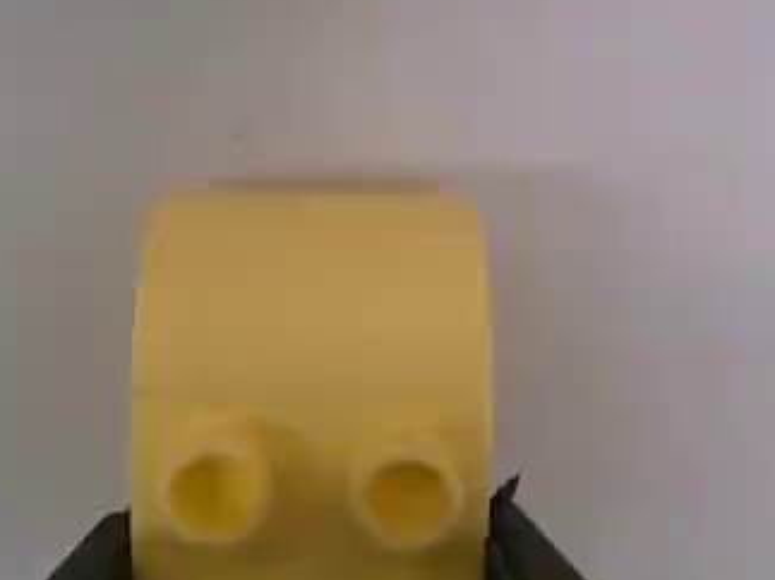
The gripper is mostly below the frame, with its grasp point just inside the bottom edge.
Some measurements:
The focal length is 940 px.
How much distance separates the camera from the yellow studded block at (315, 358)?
3.3 inches
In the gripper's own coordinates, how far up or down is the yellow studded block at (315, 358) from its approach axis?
up 1.0 inches
